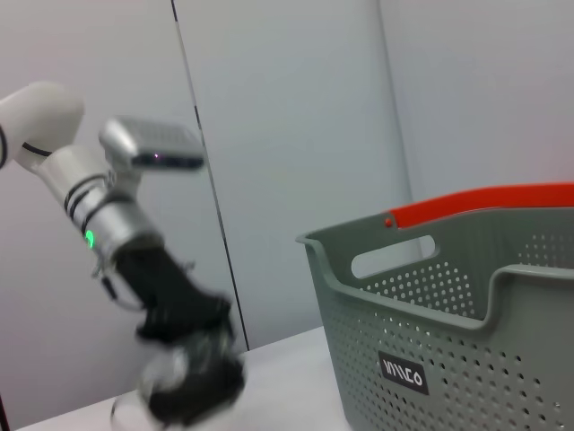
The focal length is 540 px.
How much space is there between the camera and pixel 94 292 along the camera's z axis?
843 millimetres

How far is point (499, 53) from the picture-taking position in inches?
26.18

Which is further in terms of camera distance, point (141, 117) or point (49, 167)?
point (141, 117)

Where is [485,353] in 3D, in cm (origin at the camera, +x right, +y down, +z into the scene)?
(10.8, 7.6, 30.5)

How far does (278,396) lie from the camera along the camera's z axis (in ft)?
2.028

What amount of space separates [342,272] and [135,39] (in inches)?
19.78

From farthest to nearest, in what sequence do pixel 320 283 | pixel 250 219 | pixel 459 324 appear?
pixel 250 219, pixel 320 283, pixel 459 324

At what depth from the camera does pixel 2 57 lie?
782 mm

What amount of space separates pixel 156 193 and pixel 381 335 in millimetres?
544

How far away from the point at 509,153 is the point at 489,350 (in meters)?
0.433

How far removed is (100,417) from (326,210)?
461 mm

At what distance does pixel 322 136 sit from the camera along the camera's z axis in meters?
0.902

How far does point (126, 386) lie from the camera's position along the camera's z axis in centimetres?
86.8

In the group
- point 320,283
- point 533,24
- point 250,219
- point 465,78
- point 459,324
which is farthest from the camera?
point 250,219

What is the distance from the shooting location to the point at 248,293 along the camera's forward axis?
90.2cm

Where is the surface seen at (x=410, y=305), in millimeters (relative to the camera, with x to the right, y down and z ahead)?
(78, 59, 360)

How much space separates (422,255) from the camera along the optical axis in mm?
951

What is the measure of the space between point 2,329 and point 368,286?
1.866ft

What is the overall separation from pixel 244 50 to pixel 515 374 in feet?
2.268

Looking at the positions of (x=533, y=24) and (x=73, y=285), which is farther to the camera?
(x=73, y=285)

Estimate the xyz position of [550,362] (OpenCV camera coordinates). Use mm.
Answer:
(127, 72, 271)

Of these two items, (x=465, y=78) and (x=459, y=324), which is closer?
(x=459, y=324)

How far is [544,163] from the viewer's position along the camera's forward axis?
2.055ft
